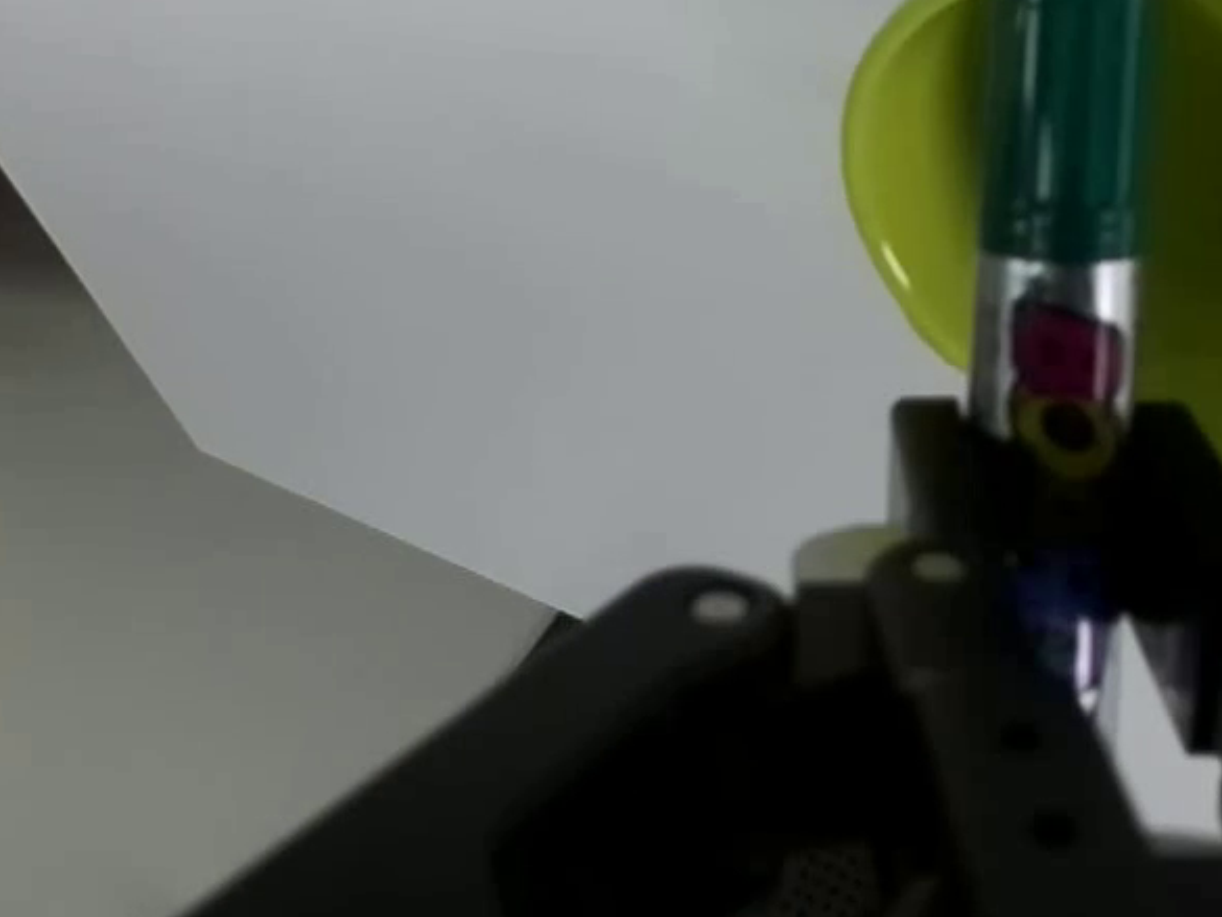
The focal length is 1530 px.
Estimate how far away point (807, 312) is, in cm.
40.5
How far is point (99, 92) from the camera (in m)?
0.54
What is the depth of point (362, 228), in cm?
50.6
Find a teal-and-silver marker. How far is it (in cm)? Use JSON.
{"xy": [1068, 92], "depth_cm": 15.3}
